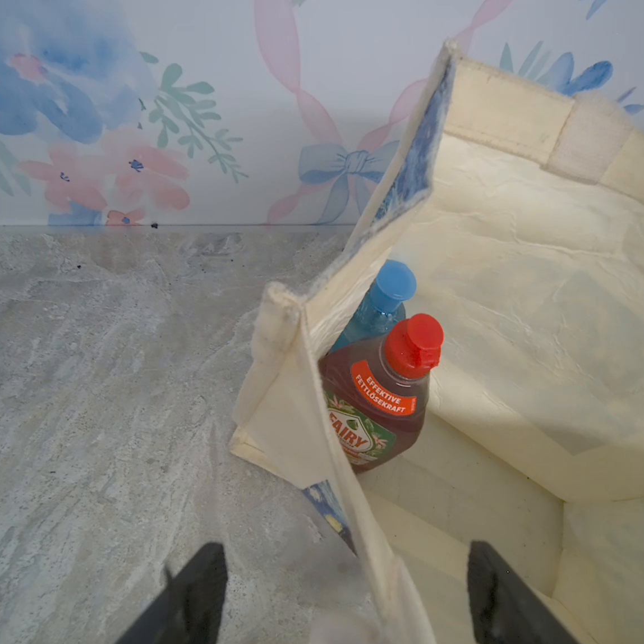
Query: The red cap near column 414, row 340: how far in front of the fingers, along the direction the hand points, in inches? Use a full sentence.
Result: The forward distance from the fingertips along the tool axis to the red cap near column 414, row 340 is 4.5 in.
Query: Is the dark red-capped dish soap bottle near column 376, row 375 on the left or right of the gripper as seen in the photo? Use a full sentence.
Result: The lateral correction needed for the dark red-capped dish soap bottle near column 376, row 375 is to the right.
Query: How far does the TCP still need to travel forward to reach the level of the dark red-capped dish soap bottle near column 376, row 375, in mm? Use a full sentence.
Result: The axial distance from the jaws to the dark red-capped dish soap bottle near column 376, row 375 is 129 mm.
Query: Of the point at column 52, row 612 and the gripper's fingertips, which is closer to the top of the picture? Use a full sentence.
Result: The gripper's fingertips are closer to the top edge than the point at column 52, row 612.
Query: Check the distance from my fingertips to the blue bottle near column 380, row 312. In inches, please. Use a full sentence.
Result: The distance separating the blue bottle near column 380, row 312 from the fingertips is 7.5 in.
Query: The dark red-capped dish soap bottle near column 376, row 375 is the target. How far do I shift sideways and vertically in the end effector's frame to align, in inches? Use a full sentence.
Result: The sideways and vertical offset from the gripper's axis to the dark red-capped dish soap bottle near column 376, row 375 is 0.7 in to the right and 1.1 in down.
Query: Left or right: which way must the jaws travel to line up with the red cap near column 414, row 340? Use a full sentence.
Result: Measured against the claw, the red cap near column 414, row 340 lies right.
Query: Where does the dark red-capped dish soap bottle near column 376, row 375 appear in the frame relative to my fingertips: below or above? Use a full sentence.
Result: The dark red-capped dish soap bottle near column 376, row 375 appears above the fingertips in the frame.
